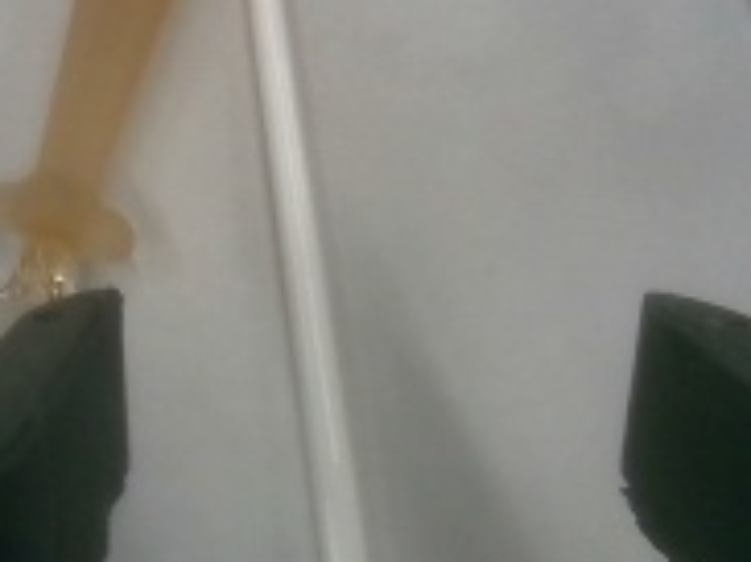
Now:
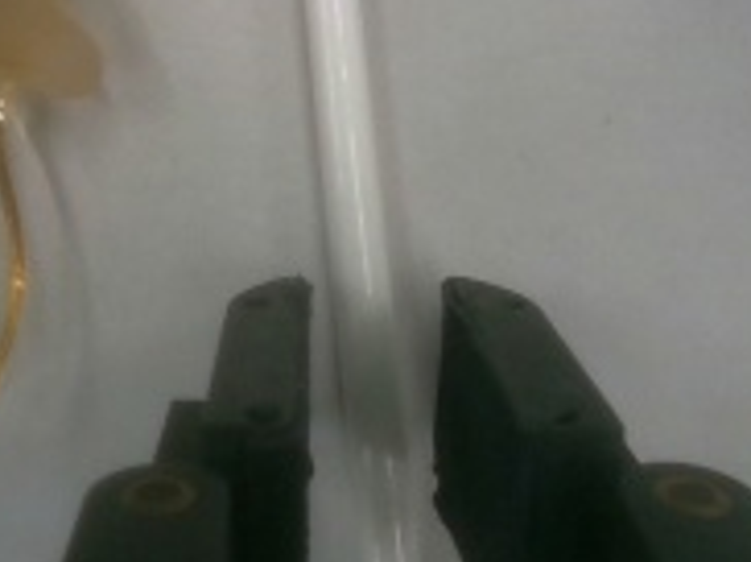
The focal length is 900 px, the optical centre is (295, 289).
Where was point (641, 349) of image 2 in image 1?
[530, 433]
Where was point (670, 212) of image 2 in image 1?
[540, 332]
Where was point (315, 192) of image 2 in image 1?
[285, 326]
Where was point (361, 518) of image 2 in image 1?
out of view
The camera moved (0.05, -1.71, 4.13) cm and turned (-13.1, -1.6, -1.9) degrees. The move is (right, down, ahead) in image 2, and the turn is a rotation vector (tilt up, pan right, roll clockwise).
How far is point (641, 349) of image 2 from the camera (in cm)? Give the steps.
Same point in image 1: (530, 433)
Lens distortion: small
With the camera's turn undone = (530, 433) rotated by (13.1, 1.6, 1.9) degrees = (553, 234)
Parallax in y = 234 - 349 = -115 px
Pixels from centre = 234 - 289 = -55 px
Depth = (focal length * move down - pixels from centre * move ahead) / parallax = (900 * (-1.71) - (-55) * 4.13) / (-115) = (-1539 - (-227.15)) / (-115) = -1311.85 / (-115) = 11.4 cm
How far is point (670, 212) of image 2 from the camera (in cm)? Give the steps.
Same point in image 1: (540, 332)
Lens distortion: small
With the camera's turn undone = (540, 332) rotated by (13.1, 1.6, 1.9) degrees = (573, 133)
Parallax in x = 573 - 670 = -97 px
Pixels from centre = 573 - 295 = 278 px
Depth = (focal length * move right - pixels from centre * move ahead) / parallax = (900 * 0.05 - 278 * 4.13) / (-97) = (45 - 1148.14) / (-97) = -1103.14 / (-97) = 11.4 cm
